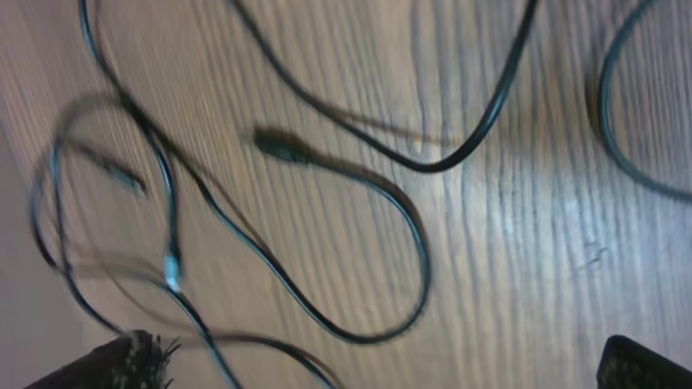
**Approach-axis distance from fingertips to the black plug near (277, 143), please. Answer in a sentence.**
Moving straight along its axis, the tool tip reaches the level of the black plug near (277, 143) after 0.189m.

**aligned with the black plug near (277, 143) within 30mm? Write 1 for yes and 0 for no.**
0

